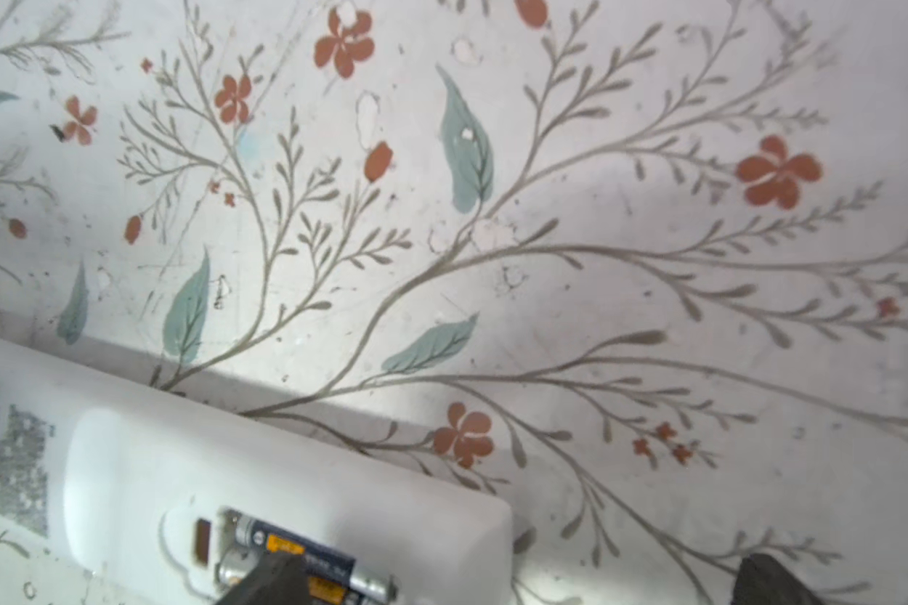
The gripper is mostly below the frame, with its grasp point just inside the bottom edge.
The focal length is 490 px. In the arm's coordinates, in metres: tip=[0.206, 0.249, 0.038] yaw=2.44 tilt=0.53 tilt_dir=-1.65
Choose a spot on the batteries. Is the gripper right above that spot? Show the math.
Batteries: pixel (332, 567)
Going straight down, the gripper lands at: (548, 527)
Error right in the picture ≈ -0.043 m
Error up in the picture ≈ -0.003 m
Picture right, in the arm's axes = (cos(yaw), sin(yaw)) = (cos(2.44), sin(2.44)) = (-0.764, 0.645)
Picture up, in the arm's axes = (-sin(yaw), cos(yaw)) = (-0.645, -0.764)
Move = error right × picture right + error up × picture up = -0.043 × (-0.764, 0.645) + (-0.003) × (-0.645, -0.764) = (0.035, -0.025) m
New position = tip + move = (0.206, 0.249) + (0.035, -0.025) = (0.241, 0.224) m
Distance to move = √(0.035² + (-0.025)²) = 0.043 m
Lined up (within 0.02 m)? 0.043 ≥ 0.02, so no
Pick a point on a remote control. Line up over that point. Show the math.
Remote control: pixel (132, 462)
Going straight down, the gripper lands at: (548, 527)
Error right in the picture ≈ -0.101 m
Error up in the picture ≈ 0.013 m
Picture right, in the arm's axes = (cos(yaw), sin(yaw)) = (cos(2.44), sin(2.44)) = (-0.764, 0.645)
Picture up, in the arm's axes = (-sin(yaw), cos(yaw)) = (-0.645, -0.764)
Move = error right × picture right + error up × picture up = -0.101 × (-0.764, 0.645) + 0.013 × (-0.645, -0.764) = (0.069, -0.075) m
New position = tip + move = (0.206, 0.249) + (0.069, -0.075) = (0.275, 0.174) m
Distance to move = √(0.069² + (-0.075)²) = 0.102 m
Lined up before moving (within 0.02 m)? 0.102 ≥ 0.02, so no
